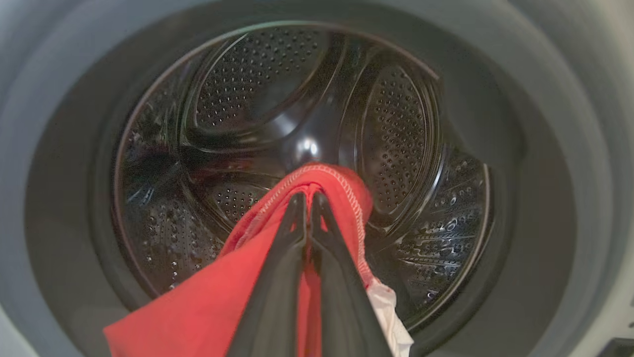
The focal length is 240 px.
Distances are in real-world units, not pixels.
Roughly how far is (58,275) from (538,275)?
27.4cm

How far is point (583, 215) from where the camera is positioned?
97mm

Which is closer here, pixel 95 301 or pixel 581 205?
pixel 581 205

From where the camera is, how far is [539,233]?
0.128 meters

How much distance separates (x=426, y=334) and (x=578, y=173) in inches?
6.69

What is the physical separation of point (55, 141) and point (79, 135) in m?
0.014

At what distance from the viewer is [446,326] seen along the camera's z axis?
0.609 feet

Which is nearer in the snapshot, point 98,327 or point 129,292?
point 98,327

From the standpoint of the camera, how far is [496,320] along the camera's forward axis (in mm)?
151

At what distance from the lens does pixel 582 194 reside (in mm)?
94

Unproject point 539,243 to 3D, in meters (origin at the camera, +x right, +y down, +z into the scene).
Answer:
(0.122, 0.039, 0.127)

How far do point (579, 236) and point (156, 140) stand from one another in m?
0.402

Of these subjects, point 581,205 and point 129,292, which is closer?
point 581,205

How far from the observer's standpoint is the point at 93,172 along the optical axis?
0.510 feet

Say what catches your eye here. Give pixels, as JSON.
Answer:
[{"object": "grey seal", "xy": [545, 174]}, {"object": "steel drum", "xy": [307, 146]}]

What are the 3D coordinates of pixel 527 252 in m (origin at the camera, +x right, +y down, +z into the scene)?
(0.124, 0.048, 0.138)

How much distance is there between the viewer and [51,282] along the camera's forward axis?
0.130 meters

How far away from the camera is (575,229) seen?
10.2cm
